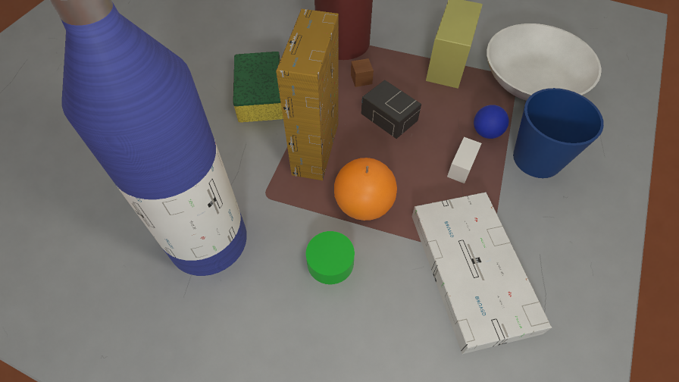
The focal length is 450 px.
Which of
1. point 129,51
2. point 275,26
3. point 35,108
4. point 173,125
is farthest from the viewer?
point 275,26

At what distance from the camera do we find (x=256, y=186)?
552 millimetres

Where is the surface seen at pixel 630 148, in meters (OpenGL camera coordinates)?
(0.375, 0.055, -0.586)

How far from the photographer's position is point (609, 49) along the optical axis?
69.1 cm

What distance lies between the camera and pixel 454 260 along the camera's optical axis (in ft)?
1.551

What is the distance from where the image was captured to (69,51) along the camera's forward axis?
0.273 metres

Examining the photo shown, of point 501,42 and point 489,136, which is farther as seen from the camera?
point 501,42

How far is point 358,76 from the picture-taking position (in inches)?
24.76

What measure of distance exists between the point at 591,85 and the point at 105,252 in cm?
63.2

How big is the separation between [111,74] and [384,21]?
535 mm

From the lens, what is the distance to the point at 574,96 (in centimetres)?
53.0

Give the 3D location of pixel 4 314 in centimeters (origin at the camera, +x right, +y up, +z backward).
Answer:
(-34.3, -12.6, -46.6)

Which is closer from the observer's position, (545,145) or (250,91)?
(545,145)

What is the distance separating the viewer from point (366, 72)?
2.055 feet

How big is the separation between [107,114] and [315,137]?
235 millimetres

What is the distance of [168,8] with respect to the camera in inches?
29.23

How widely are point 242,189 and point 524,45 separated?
0.459 metres
